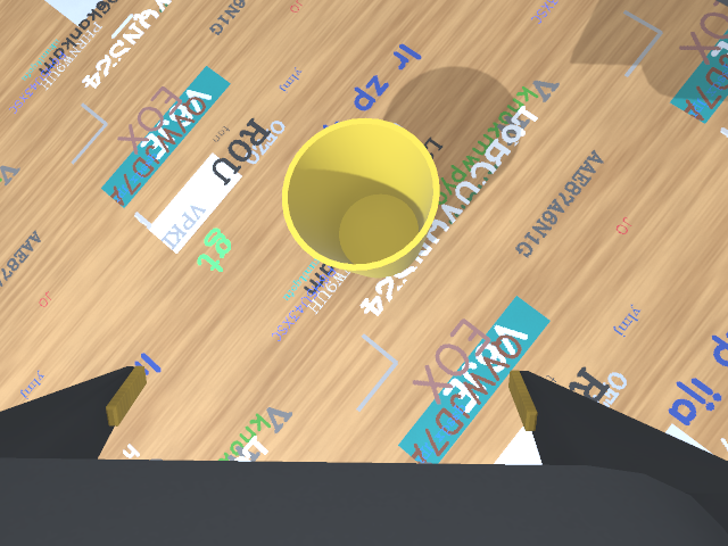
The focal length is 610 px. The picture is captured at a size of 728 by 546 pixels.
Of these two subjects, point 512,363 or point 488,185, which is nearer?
point 512,363

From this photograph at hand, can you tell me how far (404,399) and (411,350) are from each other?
0.028 meters

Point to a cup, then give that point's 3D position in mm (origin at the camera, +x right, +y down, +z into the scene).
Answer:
(362,197), at (-1, -46, 367)

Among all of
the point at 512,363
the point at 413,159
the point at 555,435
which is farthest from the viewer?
the point at 512,363

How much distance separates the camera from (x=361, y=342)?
0.355 m

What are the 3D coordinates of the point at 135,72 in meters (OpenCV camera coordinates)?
(-0.156, -0.137, 0.416)

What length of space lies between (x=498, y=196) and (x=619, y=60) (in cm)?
11.0

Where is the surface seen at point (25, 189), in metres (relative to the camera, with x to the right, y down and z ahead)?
(-0.228, -0.056, 0.410)

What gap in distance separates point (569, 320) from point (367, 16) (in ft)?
0.757

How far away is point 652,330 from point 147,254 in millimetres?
303

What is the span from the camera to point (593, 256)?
345 millimetres

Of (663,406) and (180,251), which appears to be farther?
(180,251)

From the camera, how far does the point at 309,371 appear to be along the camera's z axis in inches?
14.01

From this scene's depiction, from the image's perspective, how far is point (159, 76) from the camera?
0.412 metres

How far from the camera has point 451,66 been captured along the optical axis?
38.1cm

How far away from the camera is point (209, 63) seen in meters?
0.408

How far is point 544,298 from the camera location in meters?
0.344

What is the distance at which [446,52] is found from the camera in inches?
15.11
